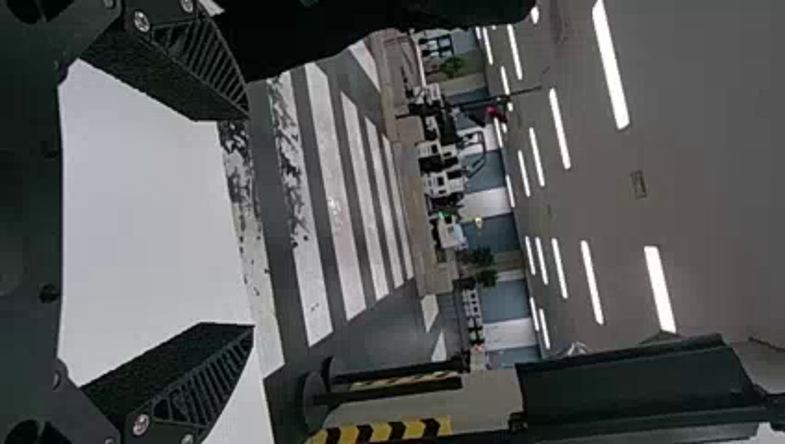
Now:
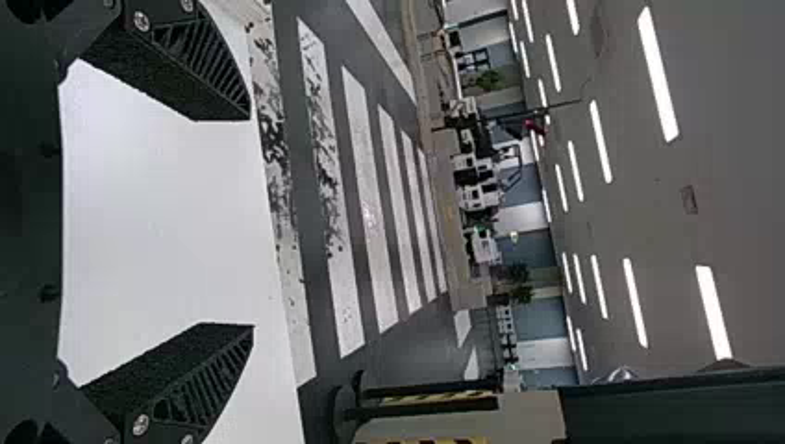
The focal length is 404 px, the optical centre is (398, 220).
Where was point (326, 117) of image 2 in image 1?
[288, 105]
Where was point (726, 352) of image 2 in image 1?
[670, 324]
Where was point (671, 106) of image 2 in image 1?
[622, 95]
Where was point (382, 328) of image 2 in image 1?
[349, 315]
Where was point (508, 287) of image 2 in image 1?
[473, 271]
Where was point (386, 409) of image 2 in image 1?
[355, 394]
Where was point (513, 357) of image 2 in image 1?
[480, 339]
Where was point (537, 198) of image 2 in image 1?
[501, 184]
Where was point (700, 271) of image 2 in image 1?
[648, 251]
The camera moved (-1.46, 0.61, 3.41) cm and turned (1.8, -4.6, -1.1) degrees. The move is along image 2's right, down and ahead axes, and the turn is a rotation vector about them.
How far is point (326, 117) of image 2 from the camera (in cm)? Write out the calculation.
Match in image 1: (288, 105)
Lens distortion: small
With the camera's turn undone = (288, 105) rotated by (-1.8, 4.6, 1.1) degrees = (325, 119)
Disparity in y = 119 − 117 = 2 px, too small to triangulate
Depth ≈ 289.8 cm
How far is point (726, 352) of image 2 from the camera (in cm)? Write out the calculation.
Match in image 1: (670, 324)
Lens distortion: small
With the camera's turn undone = (670, 324) rotated by (-1.8, 4.6, 1.1) degrees = (720, 350)
Disparity in x = 720 − 726 = -6 px, too small to triangulate
Depth ≈ 335.2 cm
